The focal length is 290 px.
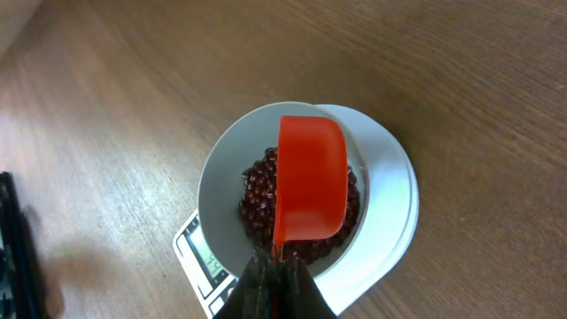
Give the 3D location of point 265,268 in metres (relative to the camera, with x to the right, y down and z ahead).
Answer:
(-0.004, 0.030, 0.077)

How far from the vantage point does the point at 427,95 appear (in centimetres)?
24.6

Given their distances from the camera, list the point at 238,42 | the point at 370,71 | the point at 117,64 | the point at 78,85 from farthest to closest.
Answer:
the point at 78,85
the point at 117,64
the point at 238,42
the point at 370,71

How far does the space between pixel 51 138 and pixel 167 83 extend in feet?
0.88

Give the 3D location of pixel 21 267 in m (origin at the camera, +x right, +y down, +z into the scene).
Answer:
(-0.370, 0.154, 0.407)

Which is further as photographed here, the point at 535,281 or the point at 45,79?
the point at 45,79

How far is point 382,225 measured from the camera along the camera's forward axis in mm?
196

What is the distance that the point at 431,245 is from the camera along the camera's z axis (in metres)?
0.21

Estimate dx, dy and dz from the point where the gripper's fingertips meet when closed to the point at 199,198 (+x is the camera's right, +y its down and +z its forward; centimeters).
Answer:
(-5.8, -0.6, 11.0)

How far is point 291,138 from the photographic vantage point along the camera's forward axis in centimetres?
10.8

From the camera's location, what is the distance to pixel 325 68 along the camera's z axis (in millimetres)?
296

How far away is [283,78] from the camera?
1.033 feet

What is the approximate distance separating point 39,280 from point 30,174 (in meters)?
0.19

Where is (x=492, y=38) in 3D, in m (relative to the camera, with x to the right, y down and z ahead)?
(0.176, -0.100, 0.237)

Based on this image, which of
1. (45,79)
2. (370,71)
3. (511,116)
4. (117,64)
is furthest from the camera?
(45,79)

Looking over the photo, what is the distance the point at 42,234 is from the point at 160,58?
317 mm

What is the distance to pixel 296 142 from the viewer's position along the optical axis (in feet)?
0.35

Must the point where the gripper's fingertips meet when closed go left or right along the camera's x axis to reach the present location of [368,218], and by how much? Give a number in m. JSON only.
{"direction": "right", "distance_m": 0.061}

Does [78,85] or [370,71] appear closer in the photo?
[370,71]

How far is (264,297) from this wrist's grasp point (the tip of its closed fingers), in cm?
3.1

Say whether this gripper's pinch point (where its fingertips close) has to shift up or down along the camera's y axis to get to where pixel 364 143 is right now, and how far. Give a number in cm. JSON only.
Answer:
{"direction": "up", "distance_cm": 4.7}

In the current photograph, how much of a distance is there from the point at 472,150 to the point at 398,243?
0.10m

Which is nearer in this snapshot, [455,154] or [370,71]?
[455,154]

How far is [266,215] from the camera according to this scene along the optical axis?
0.22m

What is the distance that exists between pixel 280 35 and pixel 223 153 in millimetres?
188

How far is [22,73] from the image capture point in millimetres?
620

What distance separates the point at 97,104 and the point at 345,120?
42.1cm
